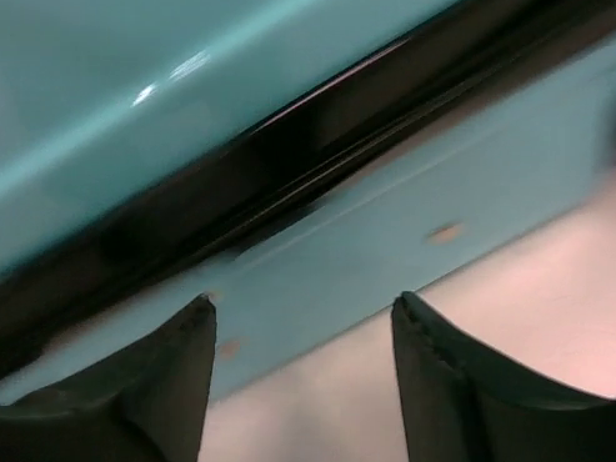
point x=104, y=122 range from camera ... 4 in
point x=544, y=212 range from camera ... 8 in
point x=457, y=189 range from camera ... 7 in
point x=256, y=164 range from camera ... 5 in
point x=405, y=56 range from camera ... 5 in
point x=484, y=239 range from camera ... 8 in
